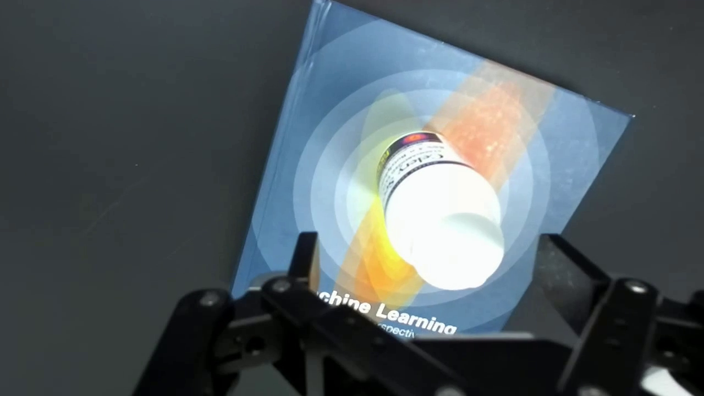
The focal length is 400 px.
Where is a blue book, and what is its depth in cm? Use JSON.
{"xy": [385, 84], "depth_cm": 24.1}
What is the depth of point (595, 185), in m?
0.318
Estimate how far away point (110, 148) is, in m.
0.296
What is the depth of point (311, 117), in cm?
24.8
